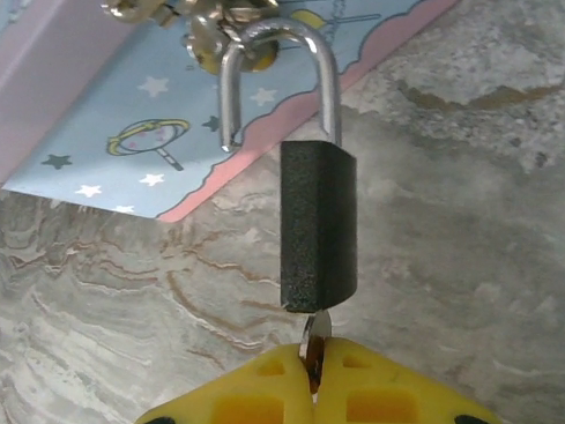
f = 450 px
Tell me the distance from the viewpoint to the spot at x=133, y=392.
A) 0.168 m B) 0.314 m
A) 0.168 m

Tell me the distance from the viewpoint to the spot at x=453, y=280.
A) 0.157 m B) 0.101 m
B) 0.101 m

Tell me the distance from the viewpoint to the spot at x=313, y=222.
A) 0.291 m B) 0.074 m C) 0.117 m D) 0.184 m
B) 0.074 m

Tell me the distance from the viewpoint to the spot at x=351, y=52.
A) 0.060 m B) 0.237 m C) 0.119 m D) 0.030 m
C) 0.119 m

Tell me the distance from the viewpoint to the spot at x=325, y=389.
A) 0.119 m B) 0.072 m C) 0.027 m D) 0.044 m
B) 0.072 m

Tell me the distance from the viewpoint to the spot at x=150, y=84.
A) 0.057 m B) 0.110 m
B) 0.110 m

